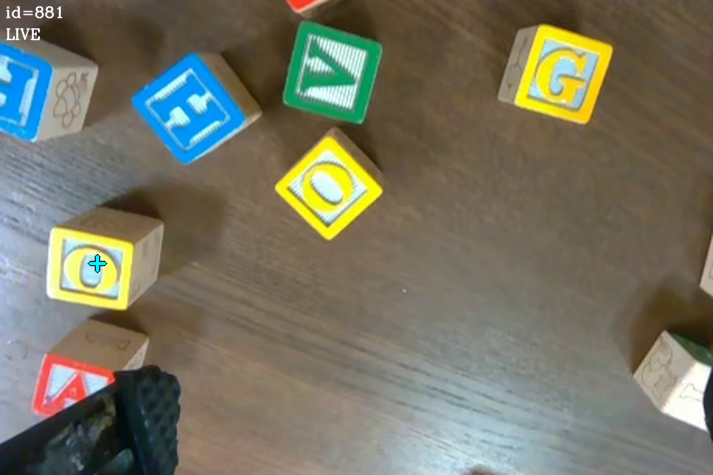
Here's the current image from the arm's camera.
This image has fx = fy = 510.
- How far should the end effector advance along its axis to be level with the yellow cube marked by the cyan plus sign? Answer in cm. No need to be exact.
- Approximately 10 centimeters.
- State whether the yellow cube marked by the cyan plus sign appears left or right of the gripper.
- Going by the photo, left.
